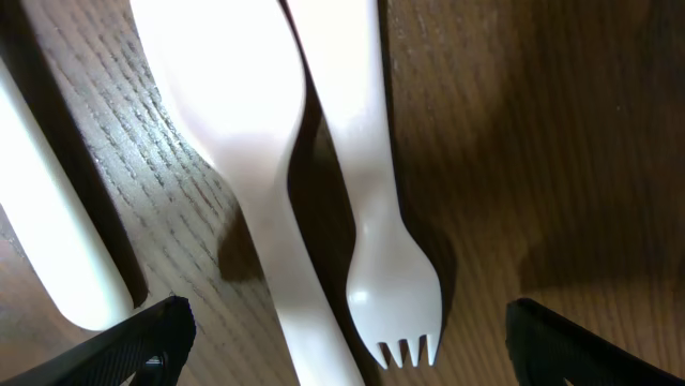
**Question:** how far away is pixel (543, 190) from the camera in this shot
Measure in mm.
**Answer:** approx. 93 mm

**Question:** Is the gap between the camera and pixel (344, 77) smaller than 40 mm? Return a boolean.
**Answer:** false

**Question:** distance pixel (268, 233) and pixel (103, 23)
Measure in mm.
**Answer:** approx. 61 mm

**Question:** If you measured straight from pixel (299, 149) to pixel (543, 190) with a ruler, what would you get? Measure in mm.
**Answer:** approx. 66 mm

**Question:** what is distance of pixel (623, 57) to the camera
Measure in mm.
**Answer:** approx. 79 mm

